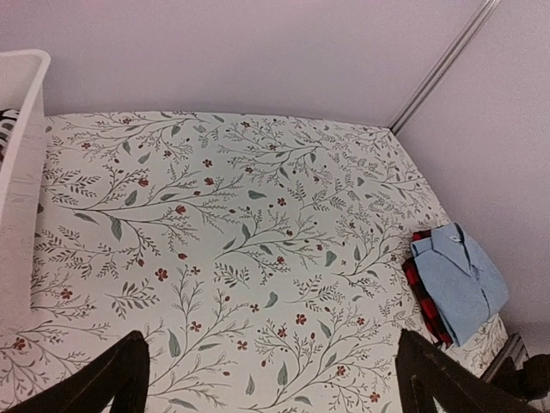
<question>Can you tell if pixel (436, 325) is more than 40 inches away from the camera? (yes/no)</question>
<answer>No.</answer>
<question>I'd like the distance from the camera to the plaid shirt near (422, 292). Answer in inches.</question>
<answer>Looks like 19.0 inches.</answer>
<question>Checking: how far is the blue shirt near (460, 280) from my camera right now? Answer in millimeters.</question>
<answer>Its depth is about 467 millimeters.</answer>
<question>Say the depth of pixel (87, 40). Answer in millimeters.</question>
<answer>353 millimeters from the camera.</answer>
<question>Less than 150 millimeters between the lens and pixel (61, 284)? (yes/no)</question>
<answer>No.</answer>
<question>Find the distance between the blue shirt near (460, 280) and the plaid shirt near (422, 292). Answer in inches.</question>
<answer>Around 3.2 inches, point to point.</answer>
